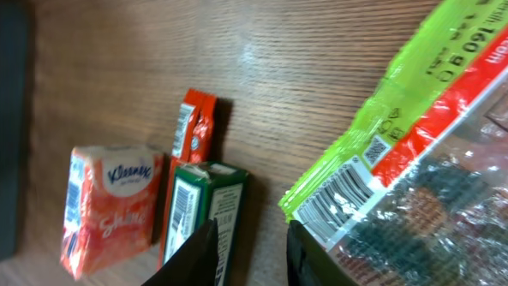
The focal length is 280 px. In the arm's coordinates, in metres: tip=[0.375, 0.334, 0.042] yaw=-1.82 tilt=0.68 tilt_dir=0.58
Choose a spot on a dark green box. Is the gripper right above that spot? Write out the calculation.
Dark green box: at (212, 181)
Where the gripper would land: (289, 210)
Gap right in the picture ≈ -0.036 m
Gap up in the picture ≈ 0.011 m
Picture right, in the arm's axes = (cos(yaw), sin(yaw)) = (cos(-1.82), sin(-1.82)) = (-0.247, -0.969)
Picture up, in the arm's axes = (-sin(yaw), cos(yaw)) = (0.969, -0.247)
Move = gap right · picture right + gap up · picture up = -0.036 · (-0.247, -0.969) + 0.011 · (0.969, -0.247) = (0.020, 0.032) m
Goal = tip + move = (0.375, 0.334) + (0.020, 0.032) = (0.395, 0.366) m
Length of the move = √(0.020² + 0.032²) = 0.038 m
Lined up (within 0.02 m)? 0.038 ≥ 0.02, so no
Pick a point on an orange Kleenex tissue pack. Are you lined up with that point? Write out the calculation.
Orange Kleenex tissue pack: at (114, 179)
Where the gripper would land: (289, 210)
Gap right in the picture ≈ -0.101 m
Gap up in the picture ≈ 0.007 m
Picture right, in the arm's axes = (cos(yaw), sin(yaw)) = (cos(-1.82), sin(-1.82)) = (-0.247, -0.969)
Picture up, in the arm's axes = (-sin(yaw), cos(yaw)) = (0.969, -0.247)
Move = gap right · picture right + gap up · picture up = -0.101 · (-0.247, -0.969) + 0.007 · (0.969, -0.247) = (0.032, 0.096) m
Goal = tip + move = (0.375, 0.334) + (0.032, 0.096) = (0.407, 0.430) m
Length of the move = √(0.032² + 0.096²) = 0.101 m
Lined up (within 0.02 m)? 0.101 ≥ 0.02, so no
